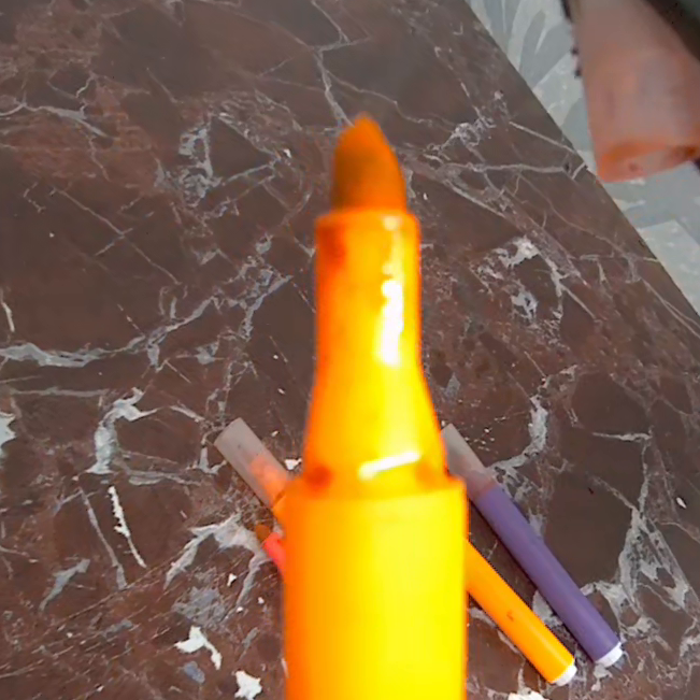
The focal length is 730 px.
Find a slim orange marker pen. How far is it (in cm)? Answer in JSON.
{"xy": [373, 695], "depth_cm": 5.5}
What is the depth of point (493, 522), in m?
0.36
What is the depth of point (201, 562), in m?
0.28
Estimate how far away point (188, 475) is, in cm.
29.1
